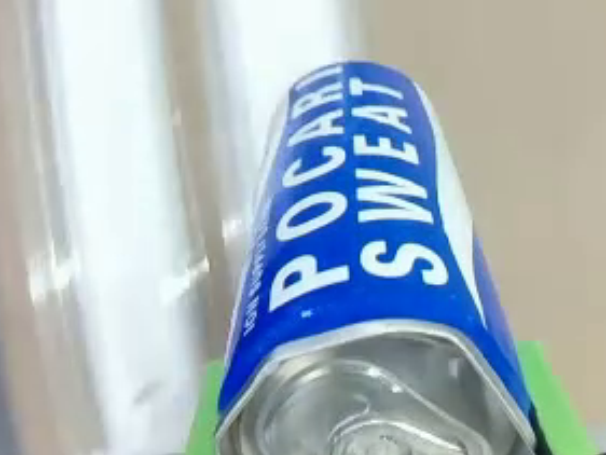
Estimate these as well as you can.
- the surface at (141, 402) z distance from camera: 49.4 centimetres
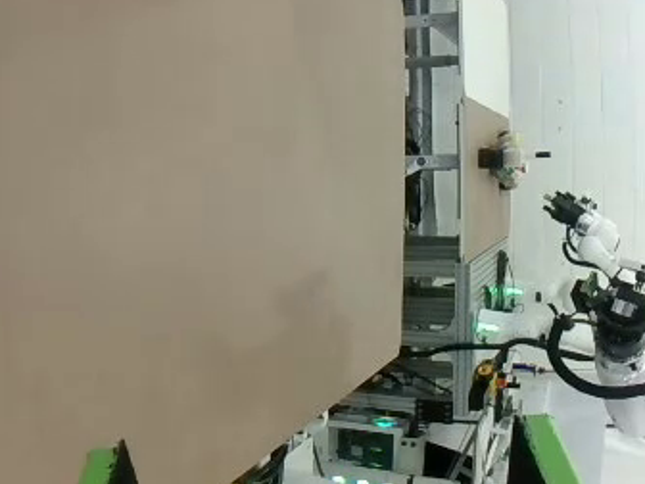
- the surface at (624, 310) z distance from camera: 92.5 centimetres
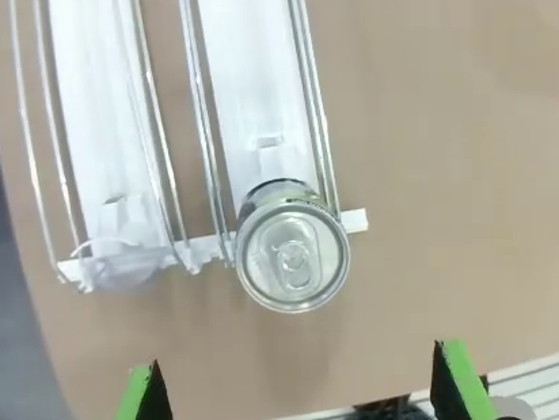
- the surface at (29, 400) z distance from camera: 135.6 centimetres
